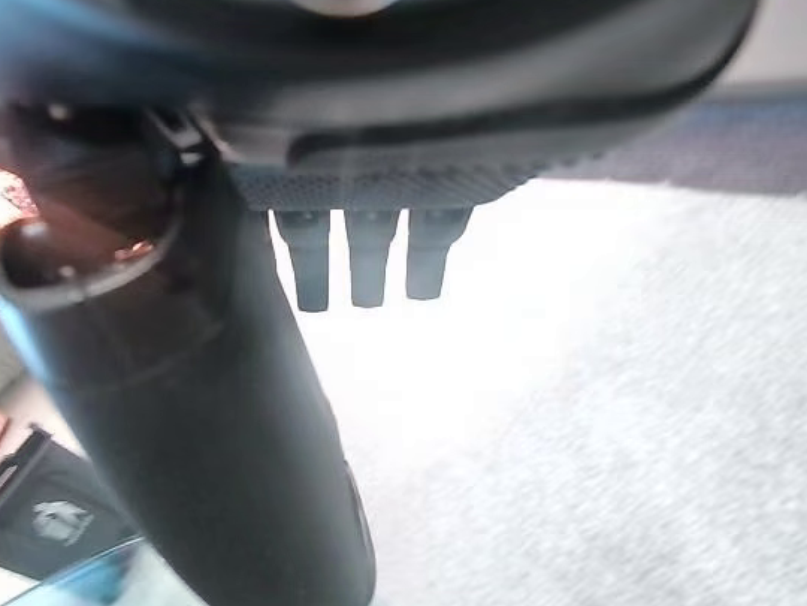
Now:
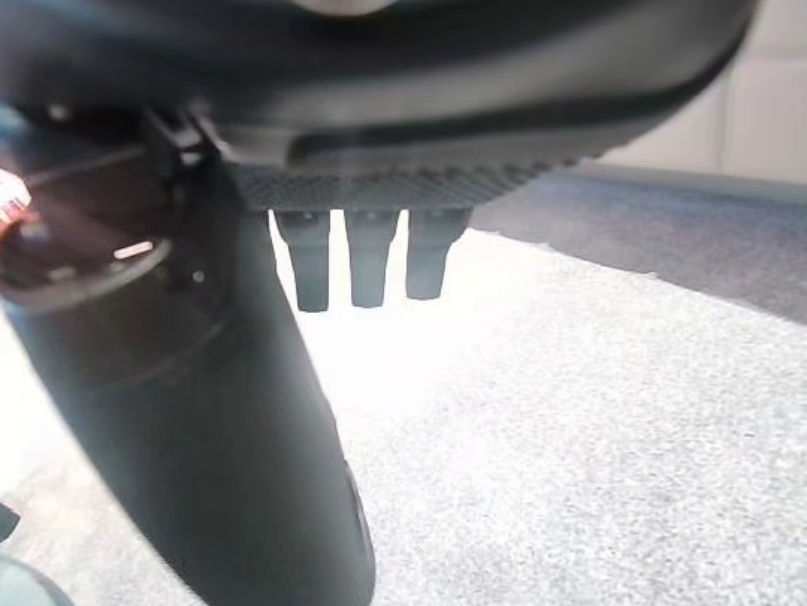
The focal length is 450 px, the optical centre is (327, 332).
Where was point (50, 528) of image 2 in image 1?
hidden
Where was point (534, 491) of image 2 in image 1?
[697, 443]
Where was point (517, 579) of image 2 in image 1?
[693, 534]
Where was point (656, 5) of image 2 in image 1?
on the gripper
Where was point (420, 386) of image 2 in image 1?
[542, 351]
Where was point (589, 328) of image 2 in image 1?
[732, 262]
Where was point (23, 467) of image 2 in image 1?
hidden
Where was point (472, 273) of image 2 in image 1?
[579, 225]
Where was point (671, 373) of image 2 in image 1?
out of view
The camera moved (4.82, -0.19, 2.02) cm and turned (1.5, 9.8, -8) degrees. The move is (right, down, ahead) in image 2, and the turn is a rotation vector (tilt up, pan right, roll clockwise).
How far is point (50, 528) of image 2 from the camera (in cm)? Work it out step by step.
Match in image 1: hidden, so can't triangulate
Depth by eye: about 81.6 cm
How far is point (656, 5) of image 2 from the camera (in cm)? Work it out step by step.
Match in image 1: it moves with the camera, so can't triangulate
Depth by eye: about 4.4 cm
